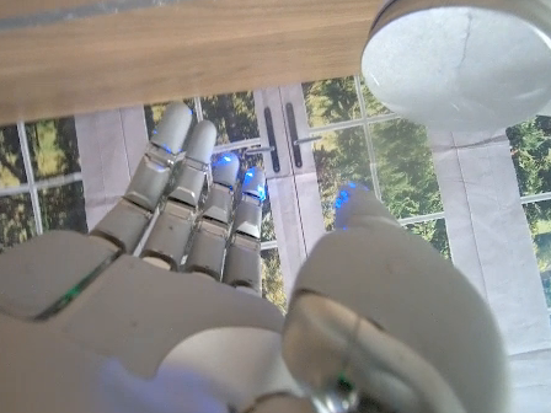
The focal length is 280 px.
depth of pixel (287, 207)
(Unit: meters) Estimated at 0.560 meters.
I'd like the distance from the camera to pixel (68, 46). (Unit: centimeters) Roughly 33.0 centimeters from the viewpoint.
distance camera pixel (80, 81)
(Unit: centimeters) 41.0 centimeters.
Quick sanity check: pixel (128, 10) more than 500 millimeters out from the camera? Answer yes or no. no
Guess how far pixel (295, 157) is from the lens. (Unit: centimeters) Close to 56.6 centimeters.
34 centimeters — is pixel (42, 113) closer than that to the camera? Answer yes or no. no
